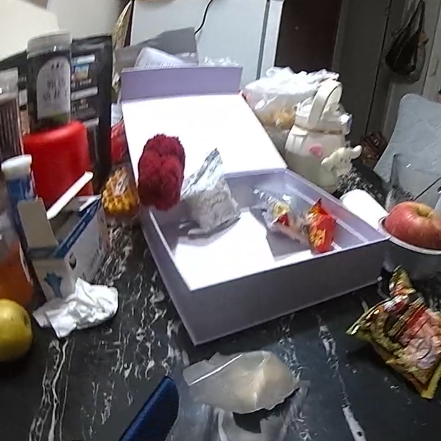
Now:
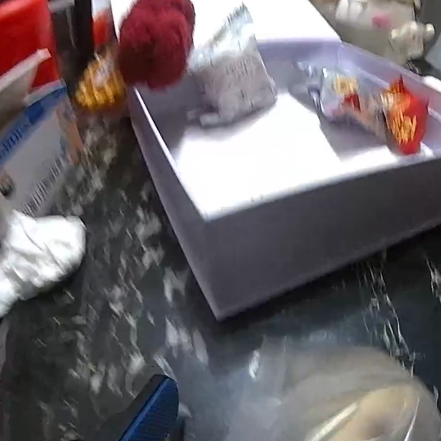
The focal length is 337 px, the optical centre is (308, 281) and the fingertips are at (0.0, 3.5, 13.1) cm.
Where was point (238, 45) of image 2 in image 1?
[212, 181]
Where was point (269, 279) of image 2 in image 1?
[223, 325]
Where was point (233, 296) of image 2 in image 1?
[205, 333]
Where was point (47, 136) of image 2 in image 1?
[92, 232]
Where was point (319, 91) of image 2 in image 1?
[266, 212]
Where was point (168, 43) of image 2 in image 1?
[169, 183]
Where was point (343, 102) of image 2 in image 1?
[276, 222]
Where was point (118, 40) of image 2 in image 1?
[135, 170]
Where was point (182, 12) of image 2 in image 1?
[177, 156]
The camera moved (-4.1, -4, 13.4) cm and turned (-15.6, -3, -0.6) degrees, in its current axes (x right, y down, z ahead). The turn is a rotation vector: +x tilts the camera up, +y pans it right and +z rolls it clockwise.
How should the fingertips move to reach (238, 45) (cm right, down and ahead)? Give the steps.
In image 1: (212, 181)
Lens distortion: too large to triangulate
Depth ~ 21.1 cm
Right of the camera ~ -5.4 cm
Down from the camera ~ -18.4 cm
From the fingertips = (right, down, depth) - fingertips = (-5.4, -18.4, 21.1) - (0.0, 3.5, 13.1) = (-5.4, -21.9, 8.0) cm
Would closing now pinch that exact spot? no
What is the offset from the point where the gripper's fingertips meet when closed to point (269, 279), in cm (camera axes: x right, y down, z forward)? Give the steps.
In image 1: (223, 325)
Lens distortion: small
Without the rotation = (223, 325) rotated by (15.6, 3, 0.6) degrees = (242, 232)
Parallax in y = 232 - 279 = -47 px
Pixels from centre = 232 - 281 = -49 px
Depth = (focal length * move down - pixels from centre * move ahead) / parallax = (337 * (-4) - (-49) * 13.4) / (-47) = (-1348 - (-656.6)) / (-47) = -691.4 / (-47) = 14.7 cm
Right of the camera = (x - centre x) * depth / focal length = (269 - 308) * 14.7 / 337 = -1.7 cm
Down from the camera = (y - centre y) * depth / focal length = (279 - 281) * 14.7 / 337 = -0.1 cm
From the fingertips = (right, down, depth) - fingertips = (-1.7, -0.1, 14.7) - (0.0, 3.5, 13.1) = (-1.7, -3.6, 1.6) cm
Would closing now pinch that exact spot? no
